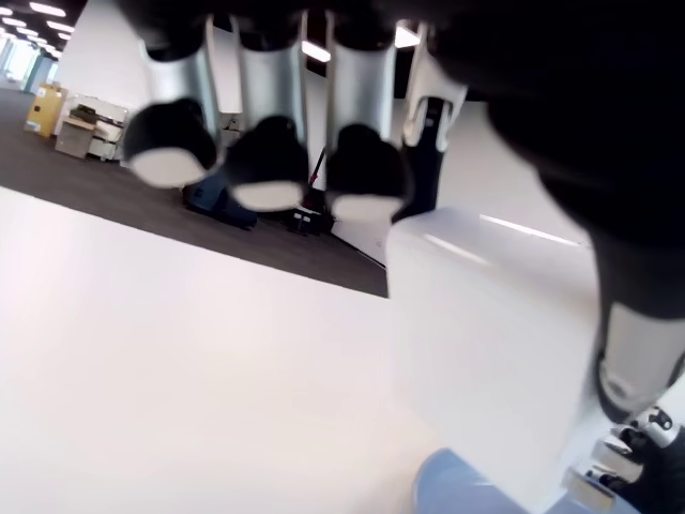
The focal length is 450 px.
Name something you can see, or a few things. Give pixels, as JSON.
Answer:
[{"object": "white charger", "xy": [493, 354]}]

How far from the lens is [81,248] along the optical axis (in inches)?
13.51

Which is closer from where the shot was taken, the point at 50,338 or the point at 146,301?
the point at 50,338

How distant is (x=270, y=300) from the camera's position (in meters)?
0.449

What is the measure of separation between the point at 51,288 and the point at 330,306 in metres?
0.329

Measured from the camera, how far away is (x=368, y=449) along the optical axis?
0.776 feet

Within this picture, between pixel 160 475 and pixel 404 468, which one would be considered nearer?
pixel 160 475

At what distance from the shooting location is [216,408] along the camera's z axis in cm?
21.8

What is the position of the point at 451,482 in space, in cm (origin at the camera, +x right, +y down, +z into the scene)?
(5.8, 11.9, 20.5)

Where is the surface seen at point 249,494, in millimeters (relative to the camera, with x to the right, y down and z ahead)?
(-39, 100, 162)

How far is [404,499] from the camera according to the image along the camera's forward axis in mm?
196

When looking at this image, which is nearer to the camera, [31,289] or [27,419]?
[27,419]

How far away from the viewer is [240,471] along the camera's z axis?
17.5 cm

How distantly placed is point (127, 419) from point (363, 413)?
0.157 meters

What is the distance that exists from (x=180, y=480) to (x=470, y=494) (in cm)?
15.0

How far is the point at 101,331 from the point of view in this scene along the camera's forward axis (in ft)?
0.771

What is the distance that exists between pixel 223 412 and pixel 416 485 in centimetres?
10.6

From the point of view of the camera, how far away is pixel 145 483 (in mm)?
140
